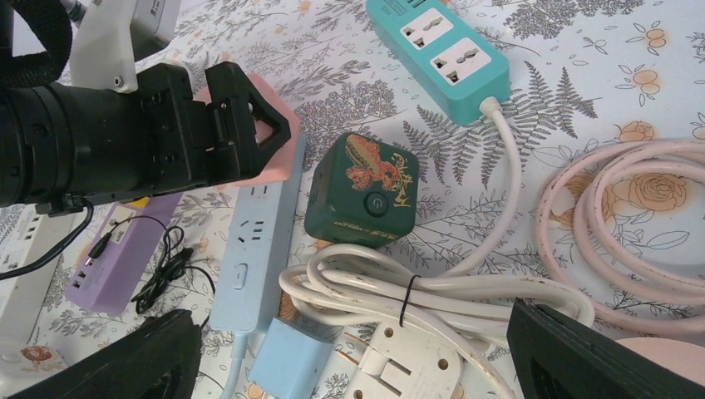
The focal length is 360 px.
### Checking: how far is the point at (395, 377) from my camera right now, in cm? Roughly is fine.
~21 cm

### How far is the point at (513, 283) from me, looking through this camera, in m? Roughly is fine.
~0.19 m

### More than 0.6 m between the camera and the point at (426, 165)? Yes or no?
No

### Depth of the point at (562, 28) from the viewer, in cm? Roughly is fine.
~28 cm

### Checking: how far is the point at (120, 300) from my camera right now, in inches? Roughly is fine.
~13 in

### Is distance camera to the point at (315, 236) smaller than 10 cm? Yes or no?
No

